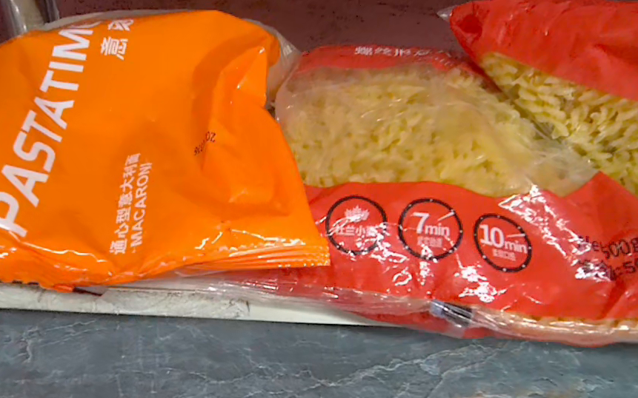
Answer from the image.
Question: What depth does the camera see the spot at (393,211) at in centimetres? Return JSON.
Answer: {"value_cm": 19.3}

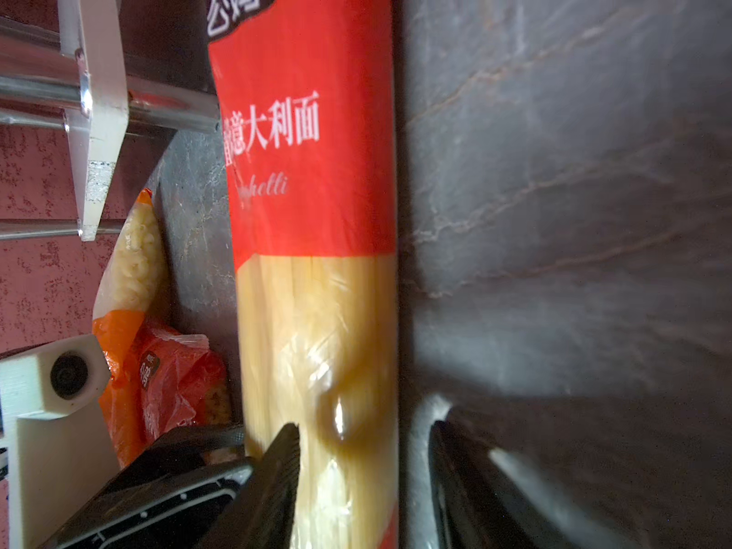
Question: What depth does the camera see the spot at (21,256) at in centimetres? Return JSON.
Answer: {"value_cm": 51.0}

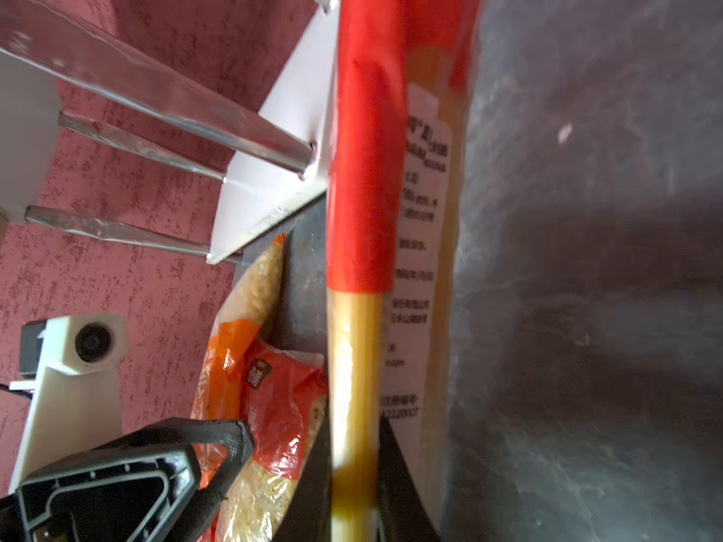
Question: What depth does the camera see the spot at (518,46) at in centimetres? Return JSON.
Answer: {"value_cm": 17.9}

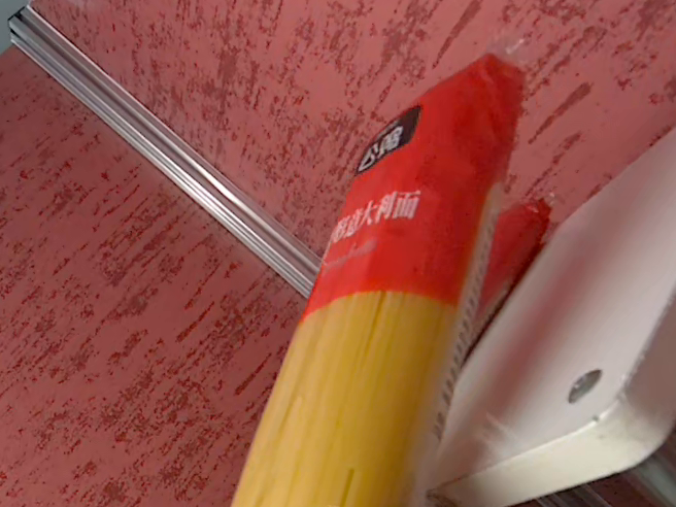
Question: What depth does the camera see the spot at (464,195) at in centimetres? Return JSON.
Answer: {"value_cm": 26.2}

